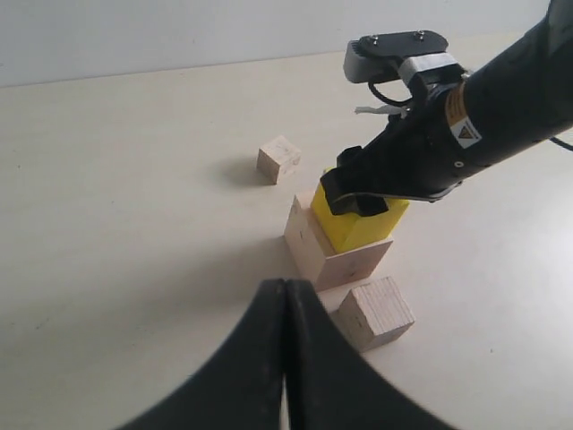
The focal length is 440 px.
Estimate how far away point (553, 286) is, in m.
0.539
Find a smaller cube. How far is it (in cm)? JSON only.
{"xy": [376, 313], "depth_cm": 41.7}
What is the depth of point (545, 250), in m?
0.573
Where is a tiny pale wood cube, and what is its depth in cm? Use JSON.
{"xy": [278, 159], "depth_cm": 54.7}
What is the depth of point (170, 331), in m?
0.434
